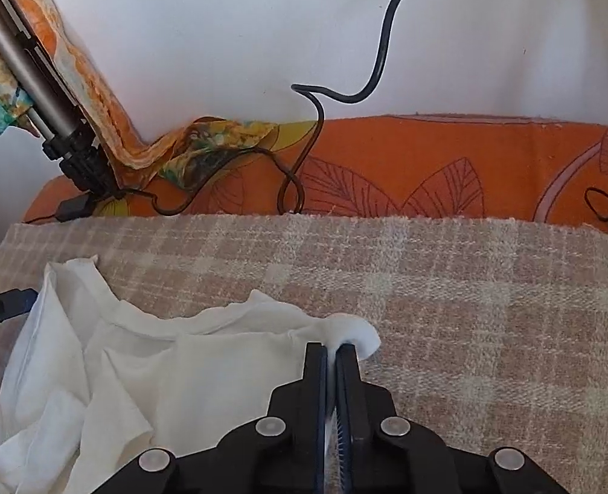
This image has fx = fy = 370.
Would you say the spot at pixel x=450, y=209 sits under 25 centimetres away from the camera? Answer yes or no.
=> Yes
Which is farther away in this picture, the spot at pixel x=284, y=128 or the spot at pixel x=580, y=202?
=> spot at pixel x=284, y=128
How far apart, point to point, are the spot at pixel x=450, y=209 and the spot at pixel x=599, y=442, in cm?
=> 11.7
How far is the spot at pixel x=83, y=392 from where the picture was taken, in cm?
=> 16.1
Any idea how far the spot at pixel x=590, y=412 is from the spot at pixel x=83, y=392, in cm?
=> 22.4
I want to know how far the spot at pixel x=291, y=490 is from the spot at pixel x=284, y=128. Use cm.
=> 22.1
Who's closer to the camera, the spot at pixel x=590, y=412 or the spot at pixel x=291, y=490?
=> spot at pixel x=291, y=490
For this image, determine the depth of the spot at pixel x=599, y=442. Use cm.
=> 7.8
